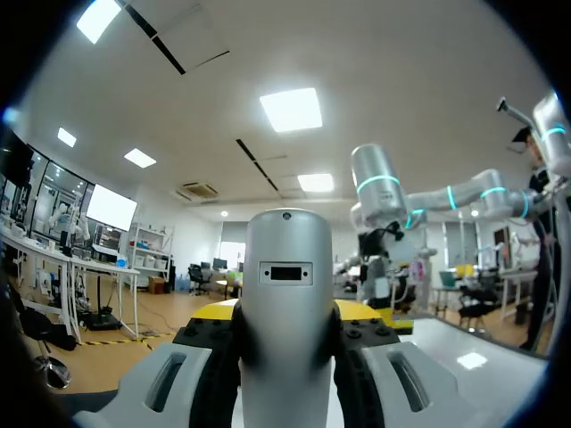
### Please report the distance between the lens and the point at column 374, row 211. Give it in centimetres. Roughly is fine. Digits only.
33

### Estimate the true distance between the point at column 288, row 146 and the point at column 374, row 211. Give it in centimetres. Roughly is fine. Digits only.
249

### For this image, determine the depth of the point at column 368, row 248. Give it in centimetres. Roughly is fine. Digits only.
32

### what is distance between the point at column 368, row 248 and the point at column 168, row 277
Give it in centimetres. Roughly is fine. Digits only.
508

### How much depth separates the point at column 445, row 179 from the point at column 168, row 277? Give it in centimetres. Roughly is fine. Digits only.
126

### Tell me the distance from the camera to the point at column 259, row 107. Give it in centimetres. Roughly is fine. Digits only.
188

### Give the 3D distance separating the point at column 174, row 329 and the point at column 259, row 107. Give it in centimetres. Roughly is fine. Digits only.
294

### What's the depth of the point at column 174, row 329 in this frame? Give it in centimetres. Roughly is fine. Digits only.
181

